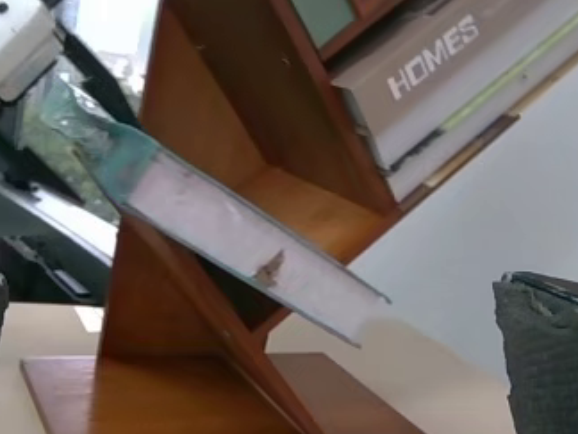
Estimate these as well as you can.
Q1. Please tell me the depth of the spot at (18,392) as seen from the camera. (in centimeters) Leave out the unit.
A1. 49.2

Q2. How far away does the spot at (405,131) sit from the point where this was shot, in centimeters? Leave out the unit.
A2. 45.8

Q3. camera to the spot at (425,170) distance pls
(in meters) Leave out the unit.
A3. 0.481

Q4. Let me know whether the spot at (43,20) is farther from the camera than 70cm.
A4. no

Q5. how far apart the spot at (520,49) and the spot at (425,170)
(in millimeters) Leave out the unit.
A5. 96

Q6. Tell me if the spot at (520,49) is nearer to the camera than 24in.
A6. yes

